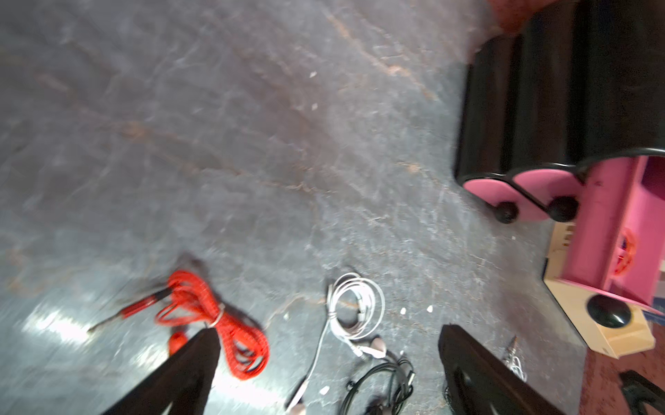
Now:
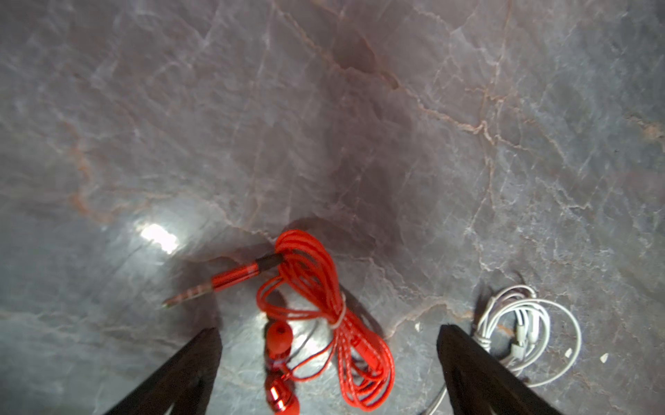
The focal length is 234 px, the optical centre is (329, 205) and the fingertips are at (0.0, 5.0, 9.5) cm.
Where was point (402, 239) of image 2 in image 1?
[262, 261]
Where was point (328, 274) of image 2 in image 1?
[206, 294]
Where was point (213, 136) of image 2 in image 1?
[115, 224]
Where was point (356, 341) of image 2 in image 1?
[233, 332]
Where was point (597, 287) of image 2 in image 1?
[409, 264]
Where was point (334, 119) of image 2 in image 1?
[199, 198]
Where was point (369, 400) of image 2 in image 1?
[250, 371]
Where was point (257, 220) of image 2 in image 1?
[153, 269]
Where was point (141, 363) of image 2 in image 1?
[68, 391]
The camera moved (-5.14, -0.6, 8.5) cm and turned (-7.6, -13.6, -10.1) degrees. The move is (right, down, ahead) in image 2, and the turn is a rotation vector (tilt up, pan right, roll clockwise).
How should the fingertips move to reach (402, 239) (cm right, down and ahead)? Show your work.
In image 1: (262, 261)
Lens distortion: small
With the camera's turn undone = (262, 261) rotated by (7.6, 13.6, 10.1) degrees = (314, 220)
Parallax in x = 314 - 402 = -88 px
Pixels from centre = 314 - 329 = -15 px
Depth = (focal length * move right - pixels from centre * move ahead) / parallax = (234 * (-5.14) - (-15) * 8.5) / (-88) = (-1202.76 - (-127.5)) / (-88) = -1075.26 / (-88) = 12.2 cm
Right of the camera ~ 3.8 cm
Down from the camera ~ 1.6 cm
From the fingertips = (right, down, depth) - fingertips = (3.8, 1.6, 12.2) - (0.0, 5.0, 9.5) = (3.8, -3.4, 2.7) cm
Between the fingers? no
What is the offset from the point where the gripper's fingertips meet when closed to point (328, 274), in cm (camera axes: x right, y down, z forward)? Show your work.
In image 1: (206, 294)
Lens distortion: small
With the camera's turn undone = (206, 294) rotated by (7.6, 13.6, 10.1) degrees = (264, 238)
Parallax in x = 264 - 328 = -64 px
Pixels from centre = 264 - 329 = -65 px
Depth = (focal length * move right - pixels from centre * move ahead) / parallax = (234 * (-5.14) - (-65) * 8.5) / (-64) = (-1202.76 - (-552.5)) / (-64) = -650.26 / (-64) = 10.2 cm
Right of the camera ~ -0.1 cm
Down from the camera ~ 2.8 cm
From the fingertips = (right, down, depth) - fingertips = (-0.1, 2.8, 10.2) - (0.0, 5.0, 9.5) = (-0.1, -2.2, 0.7) cm
Between the fingers? no
